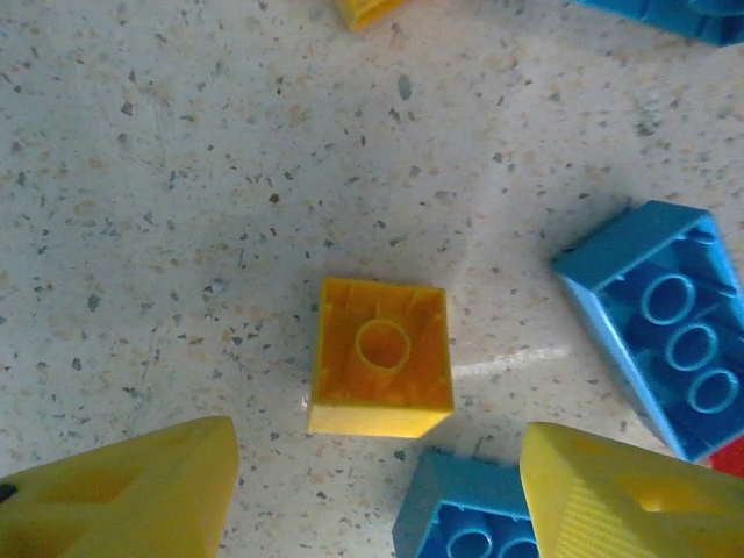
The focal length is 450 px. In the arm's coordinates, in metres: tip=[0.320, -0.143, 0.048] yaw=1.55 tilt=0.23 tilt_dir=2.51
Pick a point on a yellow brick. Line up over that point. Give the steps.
Yellow brick: at (383, 372)
Where the gripper would land: (369, 405)
Gap right in the picture ≈ 0.004 m
Gap up in the picture ≈ 0.009 m
Picture right, in the arm's axes = (cos(yaw), sin(yaw)) = (cos(1.55), sin(1.55)) = (0.021, 1.000)
Picture up, in the arm's axes = (-sin(yaw), cos(yaw)) = (-1.000, 0.021)
Move = gap right × picture right + gap up × picture up = 0.004 × (0.021, 1.000) + 0.009 × (-1.000, 0.021) = (-0.009, 0.004) m
Goal = tip + move = (0.320, -0.143) + (-0.009, 0.004) = (0.311, -0.139) m
Length of the move = √((-0.009)² + 0.004²) = 0.010 m
Lined up already (within 0.02 m)? 0.010 < 0.02, so yes
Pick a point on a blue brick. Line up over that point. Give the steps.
Blue brick: at (465, 519)
Where the gripper would land: (369, 405)
Gap right in the picture ≈ 0.027 m
Gap up in the picture ≈ -0.039 m
Picture right, in the arm's axes = (cos(yaw), sin(yaw)) = (cos(1.55), sin(1.55)) = (0.021, 1.000)
Picture up, in the arm's axes = (-sin(yaw), cos(yaw)) = (-1.000, 0.021)
Move = gap right × picture right + gap up × picture up = 0.027 × (0.021, 1.000) + (-0.039) × (-1.000, 0.021) = (0.040, 0.026) m
Goal = tip + move = (0.320, -0.143) + (0.040, 0.026) = (0.360, -0.117) m
Length of the move = √(0.040² + 0.026²) = 0.048 m
Lined up already (within 0.02 m)? 0.048 ≥ 0.02, so no
